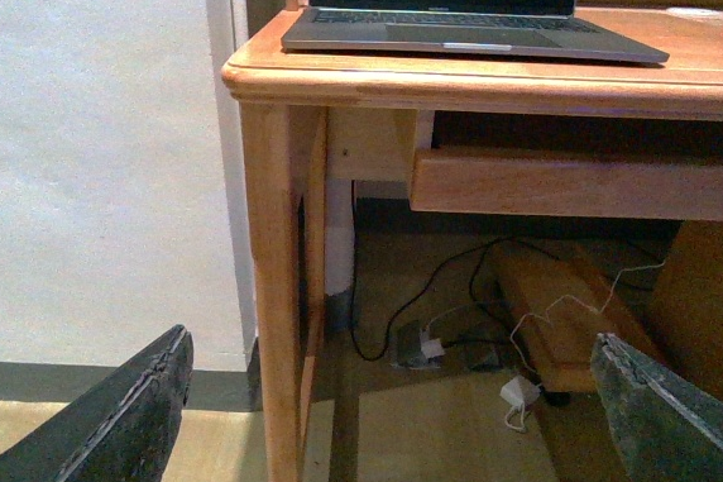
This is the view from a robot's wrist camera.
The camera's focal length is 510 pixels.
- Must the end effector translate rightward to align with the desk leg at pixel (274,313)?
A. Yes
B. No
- B. No
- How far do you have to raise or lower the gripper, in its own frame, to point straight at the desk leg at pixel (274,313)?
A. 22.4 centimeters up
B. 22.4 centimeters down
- B. 22.4 centimeters down
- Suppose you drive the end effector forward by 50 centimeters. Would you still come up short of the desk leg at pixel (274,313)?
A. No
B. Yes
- A. No
